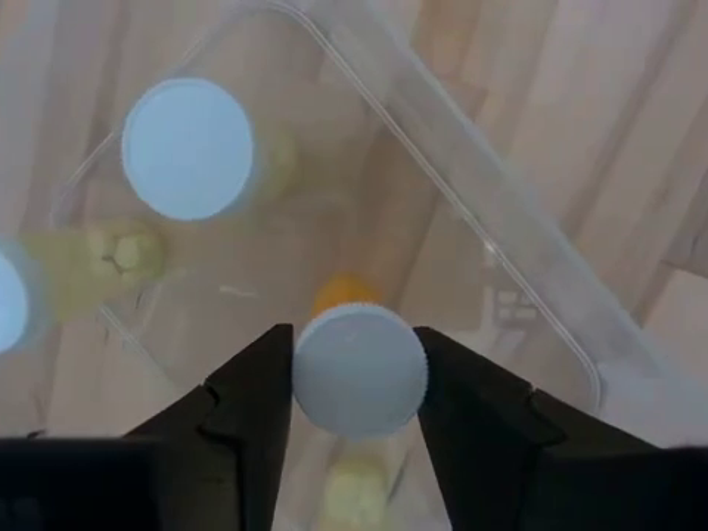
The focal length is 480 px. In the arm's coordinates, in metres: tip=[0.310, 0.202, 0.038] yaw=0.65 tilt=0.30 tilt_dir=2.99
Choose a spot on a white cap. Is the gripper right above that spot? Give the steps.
White cap: at (362, 368)
Spot straight below the gripper: (361, 353)
Gap right in the picture ≈ 0.002 m
Gap up in the picture ≈ 0.005 m, ignoring height (the point only appears below the landing spot because of the viewpoint)
Picture right, in the arm's axes = (cos(yaw), sin(yaw)) = (cos(0.65), sin(0.65)) = (0.796, 0.605)
Picture up, in the arm's axes = (-sin(yaw), cos(yaw)) = (-0.605, 0.796)
Move = gap right * picture right + gap up * picture up = 0.002 * (0.796, 0.605) + 0.005 * (-0.605, 0.796) = (-0.001, 0.005) m
Target = tip + move = (0.310, 0.202) + (-0.001, 0.005) = (0.309, 0.207) m
Distance to move = sqrt((-0.001)^2 + 0.005^2) = 0.005 m
Lined up (within 0.02 m)? 0.005 < 0.02, so yes
